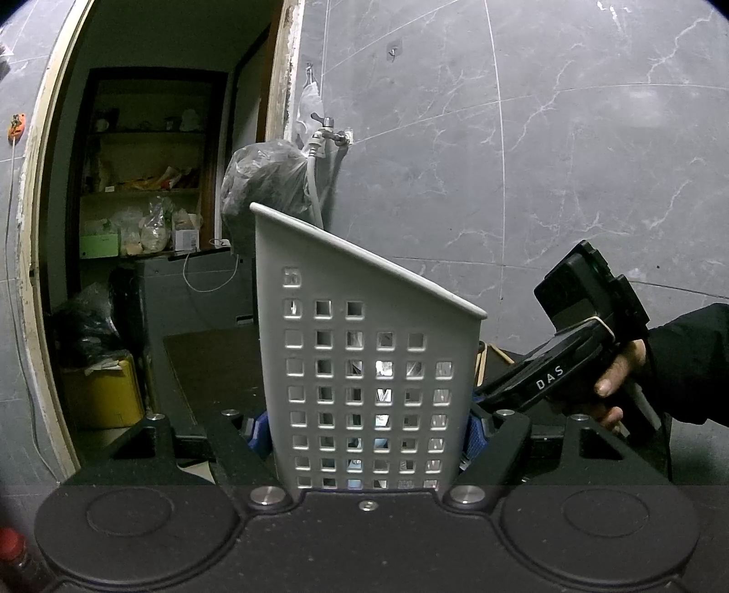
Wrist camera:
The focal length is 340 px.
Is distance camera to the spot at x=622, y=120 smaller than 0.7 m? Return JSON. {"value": true}
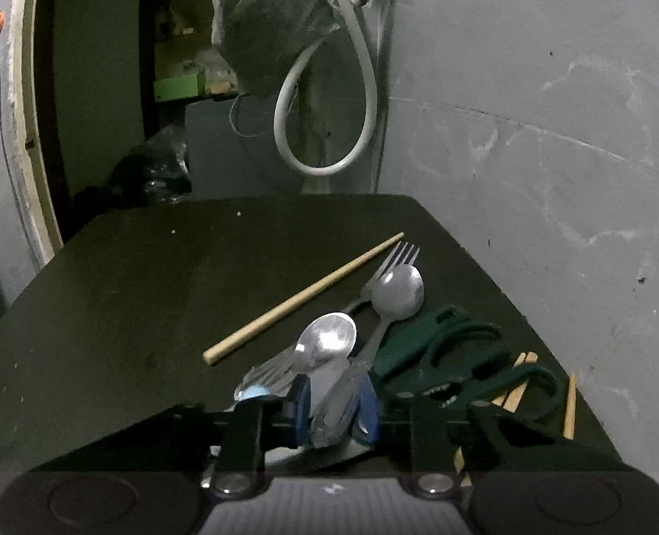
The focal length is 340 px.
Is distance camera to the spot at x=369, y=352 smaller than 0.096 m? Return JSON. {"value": false}
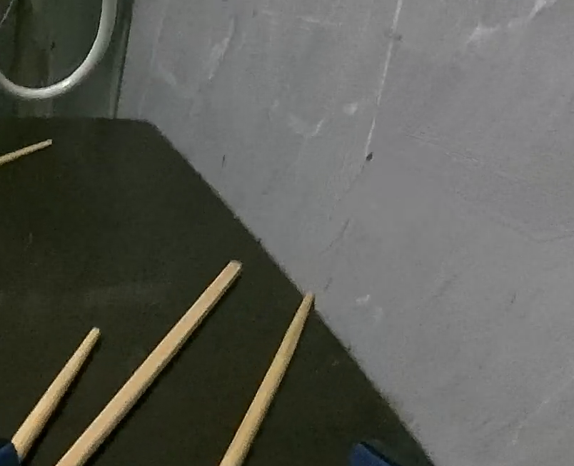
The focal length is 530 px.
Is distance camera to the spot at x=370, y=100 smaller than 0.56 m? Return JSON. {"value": true}
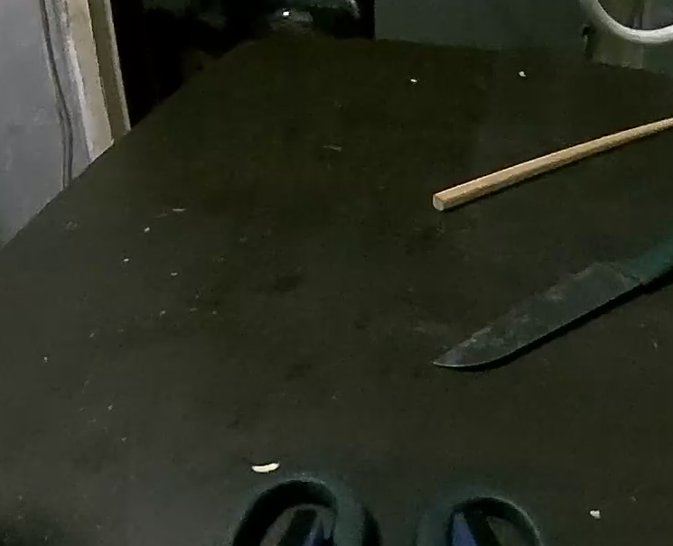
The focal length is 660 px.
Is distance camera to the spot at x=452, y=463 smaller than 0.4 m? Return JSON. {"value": true}
